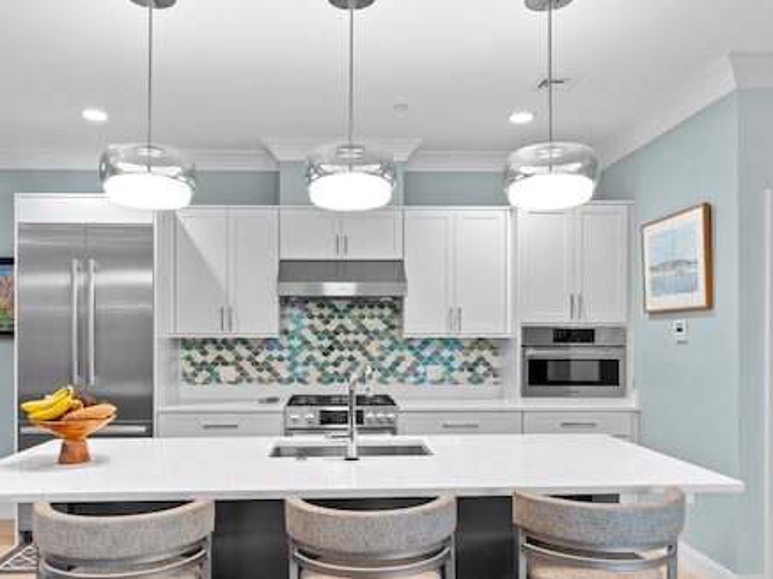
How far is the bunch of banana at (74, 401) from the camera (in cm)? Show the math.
Endpoints: (21, 410), (113, 405)
True size ≈ 31.3 cm
Size in the image = √((113 − 21)² + (410 − 405)²) = 92 px
Focal length ≈ 630 px
Depth = focal length × true size ÷ size in the image = 630 × 31.3 ÷ 92 = 214.3 cm
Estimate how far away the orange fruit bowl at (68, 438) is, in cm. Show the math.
Endpoints: (31, 421), (115, 415)
True size ≈ 28.8 cm
Size in the image = √((115 − 31)² + (421 − 415)²) = 84 px
Depth = focal length × true size ÷ size in the image = 630 × 28.8 ÷ 84 = 216.0 cm
